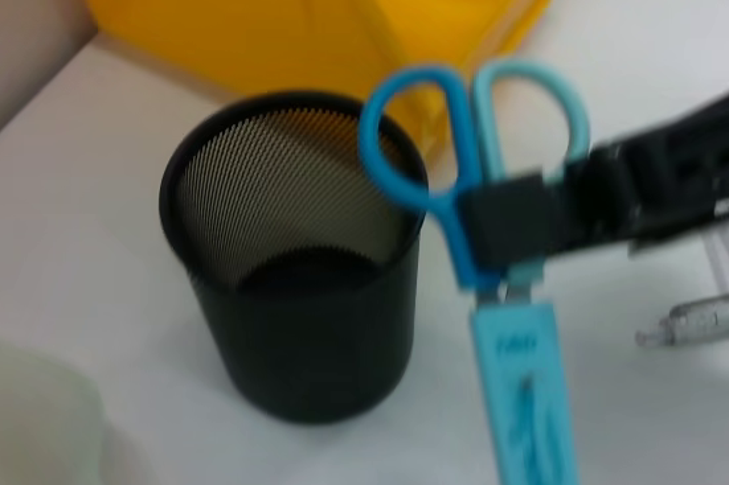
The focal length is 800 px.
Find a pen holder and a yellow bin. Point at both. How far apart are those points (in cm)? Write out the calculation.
Pen holder: pixel (294, 250), depth ~ 34.2 cm
Yellow bin: pixel (259, 8), depth ~ 33.0 cm
Offset in the image plane ~ 10.0 cm
Depth offset = 34.2 - 33.0 = 1.2 cm
Straight-line distance = sqrt(offset in the image plane**2 + depth offset**2) = sqrt(10.0**2 + 1.2**2) = 10.1 cm
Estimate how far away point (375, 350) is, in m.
0.273
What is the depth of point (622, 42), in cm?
41.2
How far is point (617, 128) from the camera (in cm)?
38.3
